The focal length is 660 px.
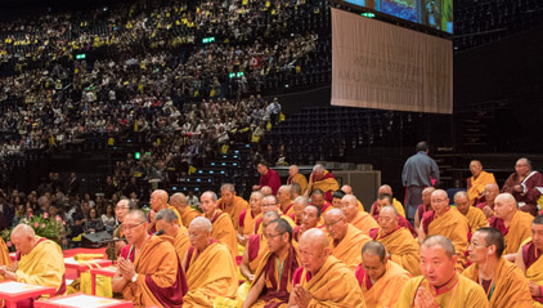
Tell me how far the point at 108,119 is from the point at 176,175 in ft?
20.0

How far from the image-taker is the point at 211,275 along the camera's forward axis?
644cm

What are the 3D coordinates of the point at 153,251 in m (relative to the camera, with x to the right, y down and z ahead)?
(-1.12, 0.93, 6.20)

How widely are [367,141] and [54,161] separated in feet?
33.1

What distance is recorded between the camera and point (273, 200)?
9.08m

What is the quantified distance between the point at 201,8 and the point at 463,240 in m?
20.0

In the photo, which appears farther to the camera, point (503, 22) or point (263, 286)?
point (503, 22)

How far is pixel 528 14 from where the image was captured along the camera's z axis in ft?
55.8

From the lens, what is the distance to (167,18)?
27099 millimetres

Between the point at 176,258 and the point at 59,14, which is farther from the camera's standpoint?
the point at 59,14

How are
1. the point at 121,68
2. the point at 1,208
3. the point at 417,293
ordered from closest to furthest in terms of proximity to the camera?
the point at 417,293 → the point at 1,208 → the point at 121,68

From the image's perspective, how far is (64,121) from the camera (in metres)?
24.1

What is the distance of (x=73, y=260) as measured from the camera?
9404 millimetres

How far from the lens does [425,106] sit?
46.2 feet

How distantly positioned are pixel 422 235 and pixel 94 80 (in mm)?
20221

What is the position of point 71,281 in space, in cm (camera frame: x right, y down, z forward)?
(-256, 163, 833)

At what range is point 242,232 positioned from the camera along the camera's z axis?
432 inches

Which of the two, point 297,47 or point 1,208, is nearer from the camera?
point 1,208

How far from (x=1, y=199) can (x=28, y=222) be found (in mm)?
3656

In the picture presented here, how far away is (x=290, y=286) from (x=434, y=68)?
9653 mm

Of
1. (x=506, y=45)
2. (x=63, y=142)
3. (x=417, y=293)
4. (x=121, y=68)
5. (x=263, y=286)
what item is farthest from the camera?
(x=121, y=68)

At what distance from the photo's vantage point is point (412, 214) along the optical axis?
1222cm

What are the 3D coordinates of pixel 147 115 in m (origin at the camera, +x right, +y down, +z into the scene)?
(-4.20, -1.30, 22.17)
